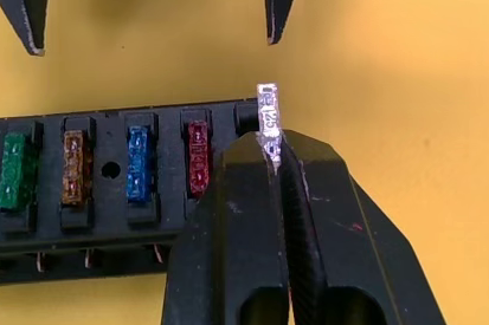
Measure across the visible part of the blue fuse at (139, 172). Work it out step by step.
Actual span: about 1.9 cm
Endpoints: (138, 202), (141, 127)
Apparent span = sqrt((141 - 138)^2 + (202 - 127)^2) = 75 px
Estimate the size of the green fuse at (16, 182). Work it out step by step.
Actual span: about 1.9 cm
Endpoints: (13, 211), (23, 135)
Apparent span = sqrt((23 - 13)^2 + (211 - 135)^2) = 77 px
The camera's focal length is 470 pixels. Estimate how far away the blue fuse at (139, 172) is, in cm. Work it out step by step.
Distance from the camera = focal length * actual span / apparent span = 470 * 1.9 / 75 = 11.9 cm
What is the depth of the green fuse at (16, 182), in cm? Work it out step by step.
Distance from the camera = focal length * actual span / apparent span = 470 * 1.9 / 77 = 11.6 cm
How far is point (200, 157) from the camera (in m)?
0.116
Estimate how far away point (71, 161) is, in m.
0.116
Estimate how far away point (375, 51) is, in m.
0.161
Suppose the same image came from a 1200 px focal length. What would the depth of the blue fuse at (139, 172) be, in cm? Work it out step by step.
Distance from the camera = focal length * actual span / apparent span = 1200 * 1.9 / 75 = 30.4 cm
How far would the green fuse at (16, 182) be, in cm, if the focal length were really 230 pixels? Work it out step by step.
Distance from the camera = focal length * actual span / apparent span = 230 * 1.9 / 77 = 5.7 cm
